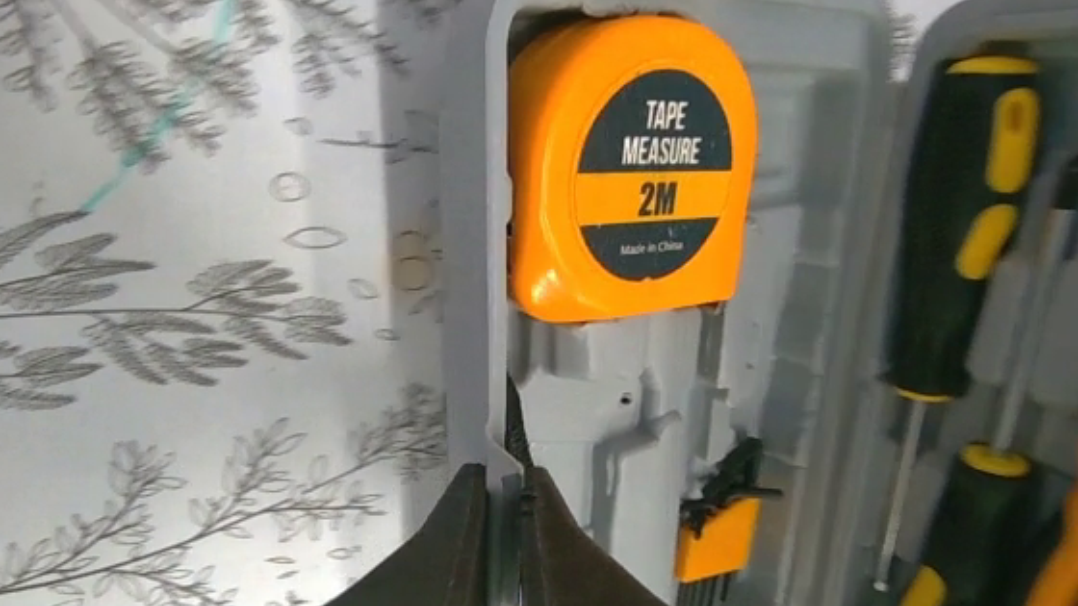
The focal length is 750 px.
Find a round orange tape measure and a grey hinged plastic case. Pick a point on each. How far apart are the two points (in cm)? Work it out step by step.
Round orange tape measure: pixel (634, 108), depth: about 13.9 cm
Grey hinged plastic case: pixel (645, 397), depth: about 20.0 cm
Gap across the image: about 5.6 cm
Depth gap = 20.0 - 13.9 = 6.1 cm
Straight-line distance = sqrt(gap across the image^2 + depth gap^2) = sqrt(5.6^2 + 6.1^2) = 8.3 cm
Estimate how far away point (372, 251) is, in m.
0.16
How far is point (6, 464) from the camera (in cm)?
13.8
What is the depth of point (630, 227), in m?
0.15
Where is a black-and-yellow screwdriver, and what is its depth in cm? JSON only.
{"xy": [975, 147], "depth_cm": 18.3}
